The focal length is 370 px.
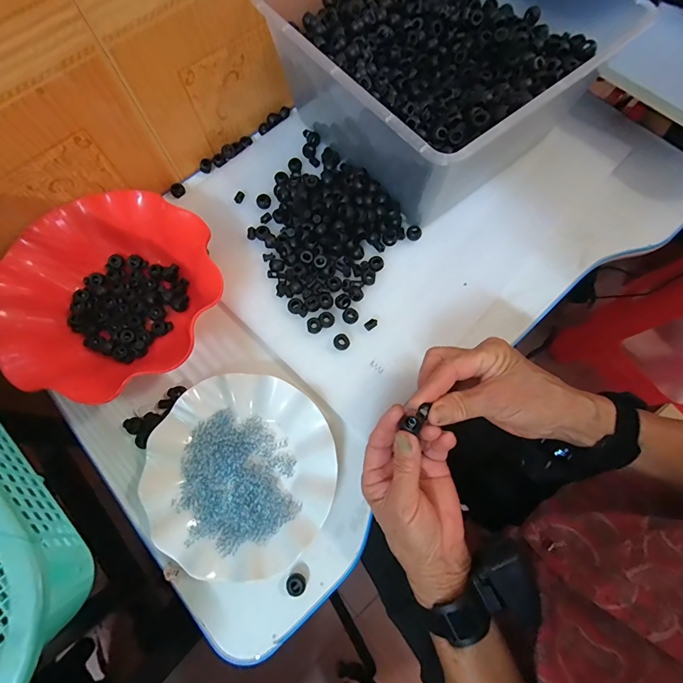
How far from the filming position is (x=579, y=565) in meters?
0.32

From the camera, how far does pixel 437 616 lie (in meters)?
0.29

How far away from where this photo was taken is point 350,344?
39.6 centimetres

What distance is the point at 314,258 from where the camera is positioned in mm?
411

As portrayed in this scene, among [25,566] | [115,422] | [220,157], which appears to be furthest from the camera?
[220,157]

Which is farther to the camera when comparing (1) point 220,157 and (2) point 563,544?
(1) point 220,157

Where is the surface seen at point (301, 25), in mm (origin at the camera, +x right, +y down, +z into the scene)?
(-45, -364, 421)

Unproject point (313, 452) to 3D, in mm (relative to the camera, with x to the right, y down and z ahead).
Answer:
(-28, 111, 367)

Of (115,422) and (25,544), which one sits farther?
(115,422)

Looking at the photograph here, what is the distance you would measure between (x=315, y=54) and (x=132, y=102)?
19.8cm

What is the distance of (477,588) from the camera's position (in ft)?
0.99

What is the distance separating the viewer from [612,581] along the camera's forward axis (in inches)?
10.86

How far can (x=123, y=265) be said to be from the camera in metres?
0.44

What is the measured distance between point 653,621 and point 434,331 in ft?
0.92

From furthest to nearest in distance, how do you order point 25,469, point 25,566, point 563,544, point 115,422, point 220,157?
1. point 220,157
2. point 115,422
3. point 563,544
4. point 25,469
5. point 25,566

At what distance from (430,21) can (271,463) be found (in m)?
0.55

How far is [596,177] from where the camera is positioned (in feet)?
1.54

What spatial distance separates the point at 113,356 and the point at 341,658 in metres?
0.90

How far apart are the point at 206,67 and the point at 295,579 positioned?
53.8 cm

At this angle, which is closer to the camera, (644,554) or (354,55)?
(644,554)

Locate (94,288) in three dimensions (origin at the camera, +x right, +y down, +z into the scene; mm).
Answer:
(-283, -60, 419)

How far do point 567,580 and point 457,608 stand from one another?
0.10 metres

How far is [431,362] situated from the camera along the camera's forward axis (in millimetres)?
329
